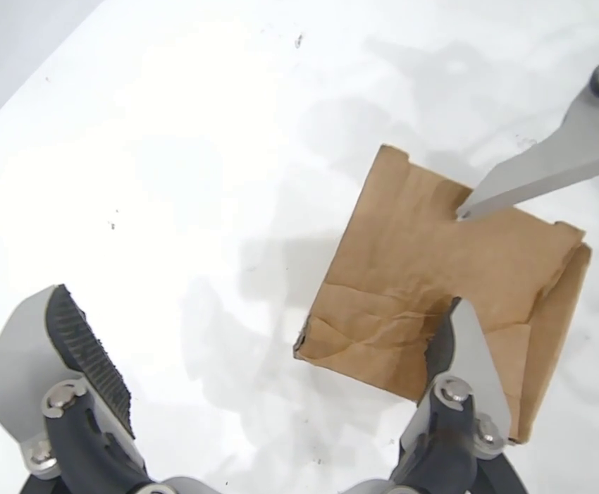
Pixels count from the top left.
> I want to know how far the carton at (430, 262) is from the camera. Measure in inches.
4.9
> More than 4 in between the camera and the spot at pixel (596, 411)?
yes
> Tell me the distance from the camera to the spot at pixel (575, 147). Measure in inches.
3.6
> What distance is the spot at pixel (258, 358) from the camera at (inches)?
7.5
